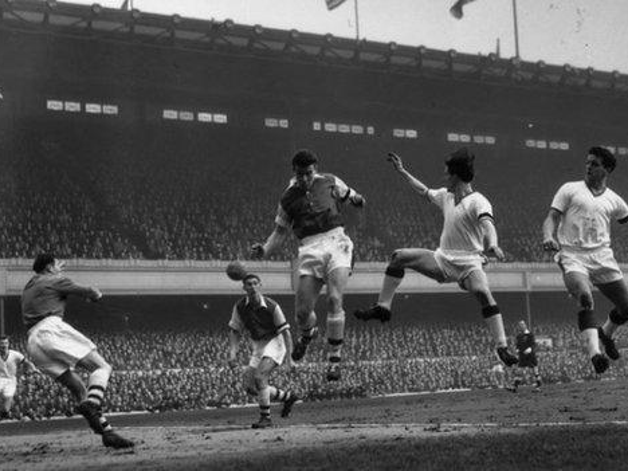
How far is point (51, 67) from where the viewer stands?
37375 mm

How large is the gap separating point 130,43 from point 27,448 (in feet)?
82.6

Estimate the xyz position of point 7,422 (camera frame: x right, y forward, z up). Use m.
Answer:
(-7.00, 23.71, -4.26)

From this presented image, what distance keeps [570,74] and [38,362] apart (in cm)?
3705

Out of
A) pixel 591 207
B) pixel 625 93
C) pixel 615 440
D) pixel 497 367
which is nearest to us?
pixel 615 440

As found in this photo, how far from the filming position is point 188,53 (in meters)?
37.8

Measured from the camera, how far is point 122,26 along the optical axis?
3584cm

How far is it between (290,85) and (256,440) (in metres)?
30.2

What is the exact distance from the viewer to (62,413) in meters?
24.5

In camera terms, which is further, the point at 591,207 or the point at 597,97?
the point at 597,97

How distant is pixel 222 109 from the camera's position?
136ft

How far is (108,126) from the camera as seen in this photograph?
39.2 meters

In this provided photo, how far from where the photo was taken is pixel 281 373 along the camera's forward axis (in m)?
27.2

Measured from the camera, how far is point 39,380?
2512cm

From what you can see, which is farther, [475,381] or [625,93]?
[625,93]

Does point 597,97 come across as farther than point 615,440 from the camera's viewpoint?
Yes

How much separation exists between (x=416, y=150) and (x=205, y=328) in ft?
49.7

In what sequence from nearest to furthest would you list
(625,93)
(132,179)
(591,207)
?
1. (591,207)
2. (132,179)
3. (625,93)

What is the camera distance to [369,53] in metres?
40.6

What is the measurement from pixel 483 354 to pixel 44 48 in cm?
1860

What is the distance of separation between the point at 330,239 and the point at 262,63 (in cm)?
2829

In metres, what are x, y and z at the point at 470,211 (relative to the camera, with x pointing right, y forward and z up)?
(1.75, 11.49, 0.27)

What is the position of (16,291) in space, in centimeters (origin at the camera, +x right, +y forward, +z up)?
(-894, 3124, -170)
